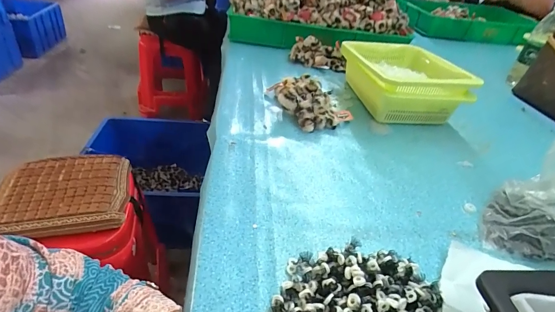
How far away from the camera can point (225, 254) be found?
0.373 meters

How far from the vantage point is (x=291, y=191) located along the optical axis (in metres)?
0.474

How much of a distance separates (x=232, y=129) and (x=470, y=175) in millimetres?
411

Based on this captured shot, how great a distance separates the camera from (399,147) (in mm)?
593

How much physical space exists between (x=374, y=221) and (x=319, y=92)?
288mm

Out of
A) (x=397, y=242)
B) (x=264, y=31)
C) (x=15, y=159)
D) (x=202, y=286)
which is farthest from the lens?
(x=15, y=159)

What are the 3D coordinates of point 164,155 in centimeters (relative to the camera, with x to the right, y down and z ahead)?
(-55.9, -0.1, 161.6)

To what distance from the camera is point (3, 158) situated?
1.429m

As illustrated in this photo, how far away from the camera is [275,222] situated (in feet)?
1.382

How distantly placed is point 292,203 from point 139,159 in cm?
139.3

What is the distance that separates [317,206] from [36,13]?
2087 mm

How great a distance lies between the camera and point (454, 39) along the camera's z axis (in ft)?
3.741

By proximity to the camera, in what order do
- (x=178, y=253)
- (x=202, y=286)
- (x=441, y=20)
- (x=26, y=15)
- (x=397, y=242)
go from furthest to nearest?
(x=26, y=15), (x=178, y=253), (x=441, y=20), (x=397, y=242), (x=202, y=286)

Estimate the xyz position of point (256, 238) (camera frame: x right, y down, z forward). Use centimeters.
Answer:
(-2.5, 10.1, 39.6)

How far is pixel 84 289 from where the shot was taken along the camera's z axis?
0.277m

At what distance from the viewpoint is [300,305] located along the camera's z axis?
32.6cm

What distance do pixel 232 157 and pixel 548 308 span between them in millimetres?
402

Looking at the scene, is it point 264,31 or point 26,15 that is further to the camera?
point 26,15

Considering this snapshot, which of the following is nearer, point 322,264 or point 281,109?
point 322,264

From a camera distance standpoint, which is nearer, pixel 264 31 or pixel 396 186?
pixel 396 186

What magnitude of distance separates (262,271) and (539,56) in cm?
83.8

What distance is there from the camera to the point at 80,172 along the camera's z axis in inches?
29.84

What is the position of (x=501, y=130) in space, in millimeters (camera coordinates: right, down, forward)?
(464, -52, 673)
